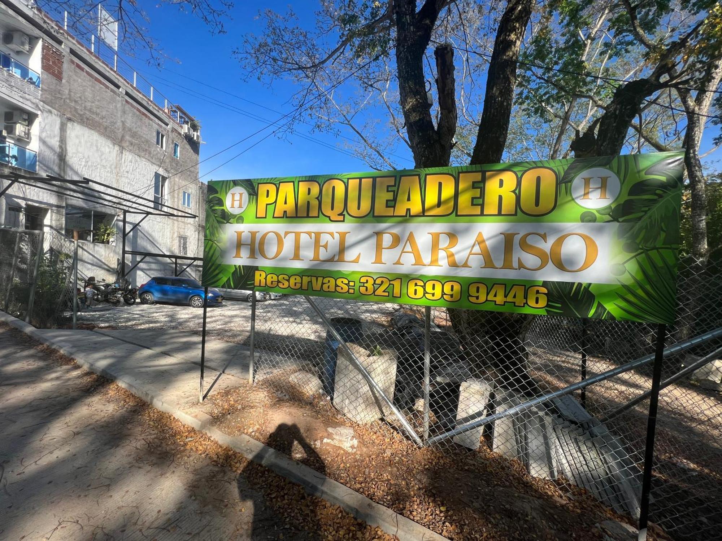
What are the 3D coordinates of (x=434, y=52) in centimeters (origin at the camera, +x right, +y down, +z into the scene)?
(103, -303, 467)

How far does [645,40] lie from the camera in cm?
734

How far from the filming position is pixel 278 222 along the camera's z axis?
11.5ft

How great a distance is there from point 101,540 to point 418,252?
9.58 ft

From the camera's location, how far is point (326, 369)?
440 cm

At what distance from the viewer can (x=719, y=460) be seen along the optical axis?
3680 millimetres

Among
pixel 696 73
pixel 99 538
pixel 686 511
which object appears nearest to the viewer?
pixel 99 538

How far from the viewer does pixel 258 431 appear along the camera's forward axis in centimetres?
322

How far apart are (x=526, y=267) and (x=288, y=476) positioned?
2.49m

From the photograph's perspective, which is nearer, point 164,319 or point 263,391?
point 263,391

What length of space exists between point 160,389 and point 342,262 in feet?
9.50

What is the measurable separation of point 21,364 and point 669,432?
29.6 ft

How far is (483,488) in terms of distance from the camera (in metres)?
2.60

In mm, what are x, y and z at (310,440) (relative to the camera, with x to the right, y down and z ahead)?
(-465, 1568, 3102)

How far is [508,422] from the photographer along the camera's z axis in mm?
3145

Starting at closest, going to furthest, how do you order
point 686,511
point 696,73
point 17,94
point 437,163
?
point 686,511 → point 437,163 → point 696,73 → point 17,94

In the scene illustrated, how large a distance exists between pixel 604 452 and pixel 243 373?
4276 mm

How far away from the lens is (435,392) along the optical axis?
3904 mm

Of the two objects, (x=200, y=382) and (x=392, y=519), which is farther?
(x=200, y=382)

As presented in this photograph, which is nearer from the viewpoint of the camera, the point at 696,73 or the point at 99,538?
the point at 99,538

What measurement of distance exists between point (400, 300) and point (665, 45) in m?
9.37

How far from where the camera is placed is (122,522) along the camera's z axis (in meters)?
2.25

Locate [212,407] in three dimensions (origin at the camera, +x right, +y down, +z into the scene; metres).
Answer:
(-1.63, 1.50, 3.67)
